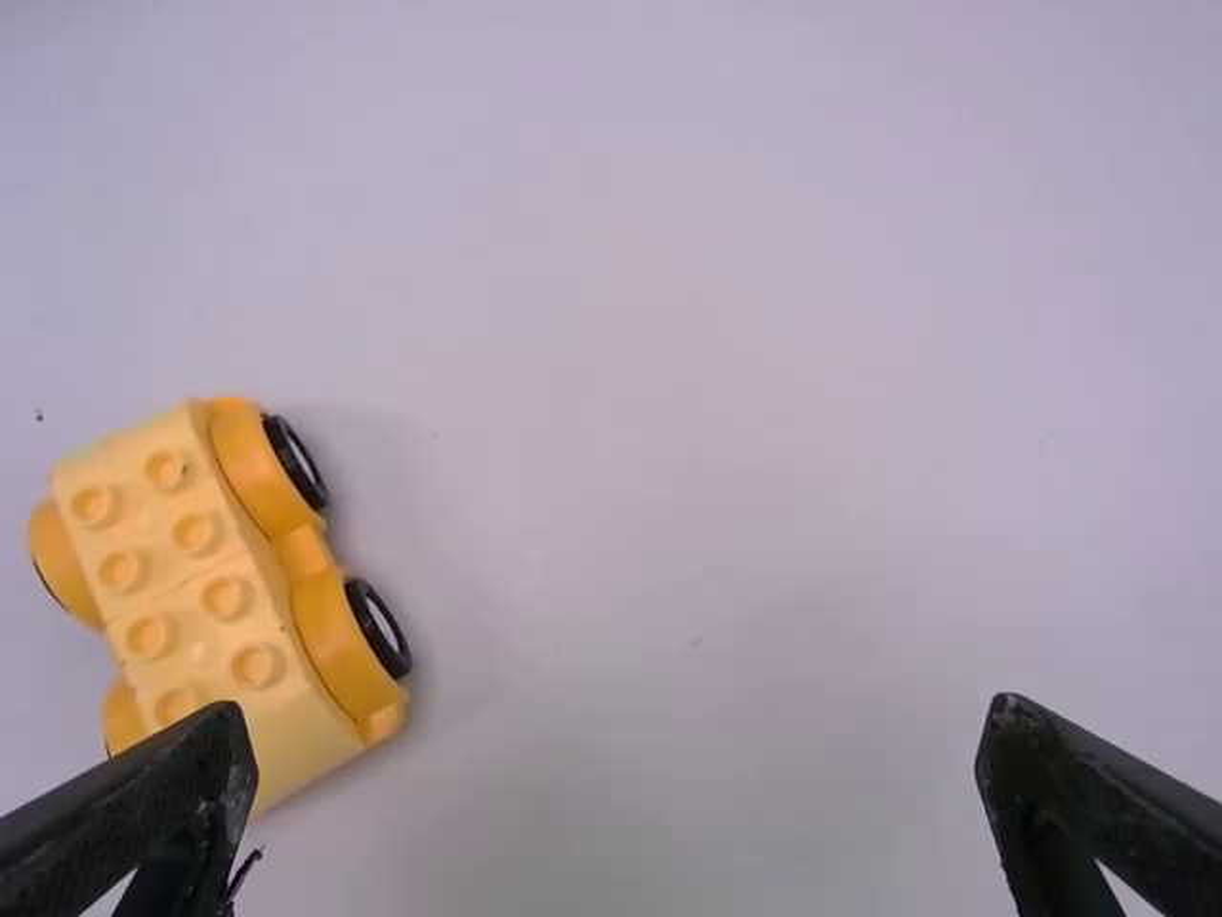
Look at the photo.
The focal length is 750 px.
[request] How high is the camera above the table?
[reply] The camera is at 20.0 cm.
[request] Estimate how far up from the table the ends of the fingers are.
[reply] I'd estimate 9.9 cm.
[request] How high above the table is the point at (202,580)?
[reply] It's 3.9 cm up.
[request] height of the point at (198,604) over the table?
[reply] Its height is 4.1 cm.
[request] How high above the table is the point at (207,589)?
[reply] Its height is 4.0 cm.
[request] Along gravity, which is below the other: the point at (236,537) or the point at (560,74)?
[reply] It's the point at (560,74).
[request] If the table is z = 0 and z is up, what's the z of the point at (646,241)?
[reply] It's 0.0 cm up.
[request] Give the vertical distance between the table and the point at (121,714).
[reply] It's 3.1 cm up.
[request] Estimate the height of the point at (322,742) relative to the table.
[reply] Its height is 2.8 cm.
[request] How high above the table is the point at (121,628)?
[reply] It's 4.0 cm up.
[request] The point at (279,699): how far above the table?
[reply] It's 3.8 cm up.
